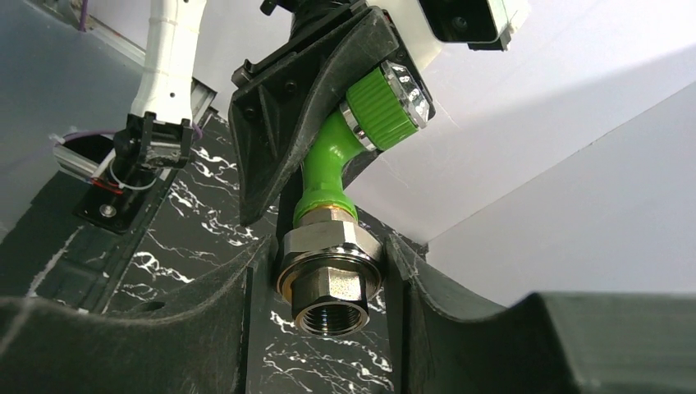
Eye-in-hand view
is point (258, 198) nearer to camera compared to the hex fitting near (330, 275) No
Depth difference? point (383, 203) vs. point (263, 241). 876 millimetres
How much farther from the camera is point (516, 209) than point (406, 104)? 759 millimetres
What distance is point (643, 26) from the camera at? 668 millimetres
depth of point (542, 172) 916 millimetres
